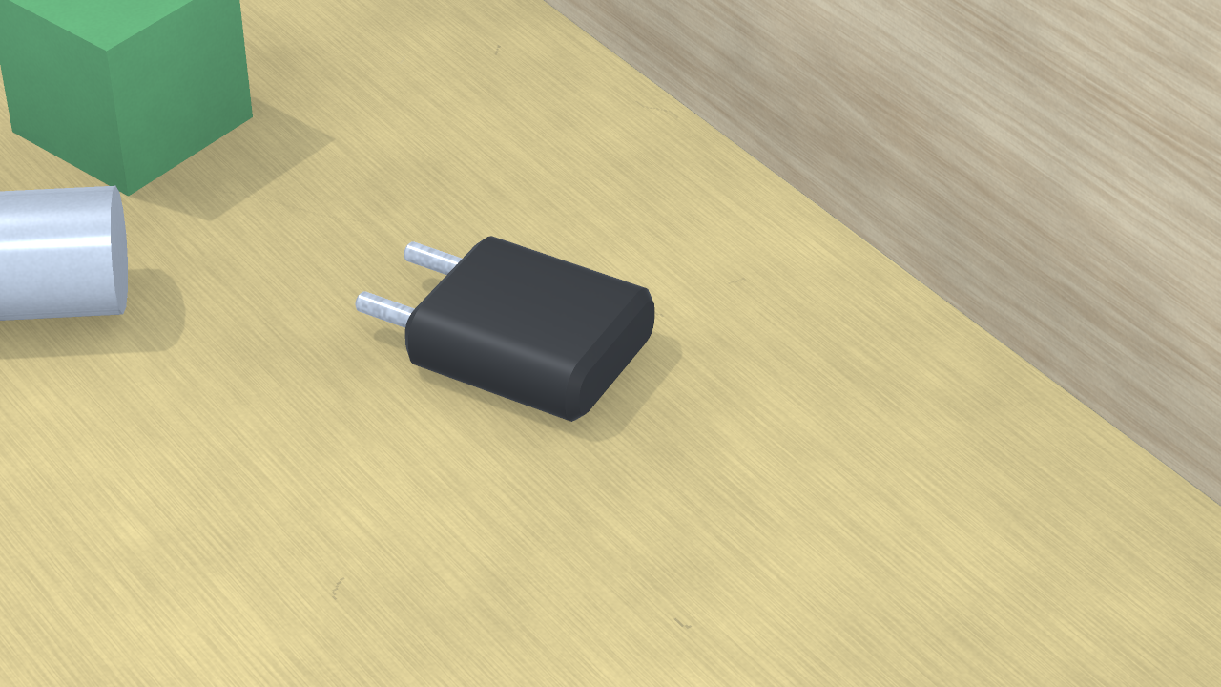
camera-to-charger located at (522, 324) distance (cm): 56.0
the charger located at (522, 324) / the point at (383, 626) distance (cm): 7.5
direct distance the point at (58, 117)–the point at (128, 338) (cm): 6.7
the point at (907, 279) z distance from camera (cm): 59.4
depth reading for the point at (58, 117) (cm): 62.1
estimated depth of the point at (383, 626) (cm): 51.6
